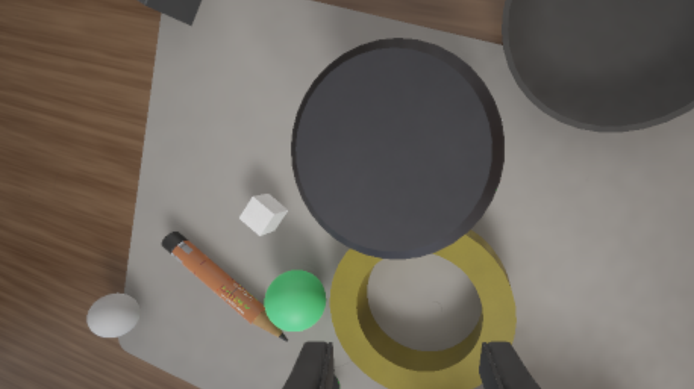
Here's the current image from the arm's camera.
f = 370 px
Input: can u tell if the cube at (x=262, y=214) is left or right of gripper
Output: From what I can see, left.
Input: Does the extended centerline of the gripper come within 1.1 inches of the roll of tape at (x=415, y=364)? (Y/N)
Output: N
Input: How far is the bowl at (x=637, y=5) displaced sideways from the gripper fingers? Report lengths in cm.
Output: Roughly 12 centimetres right for the bowl at (x=637, y=5).
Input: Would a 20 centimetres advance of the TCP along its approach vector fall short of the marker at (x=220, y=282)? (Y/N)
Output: N
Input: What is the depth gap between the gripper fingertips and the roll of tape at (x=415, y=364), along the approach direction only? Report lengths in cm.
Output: 7 centimetres or so.
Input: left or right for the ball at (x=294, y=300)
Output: It's left for the ball at (x=294, y=300).
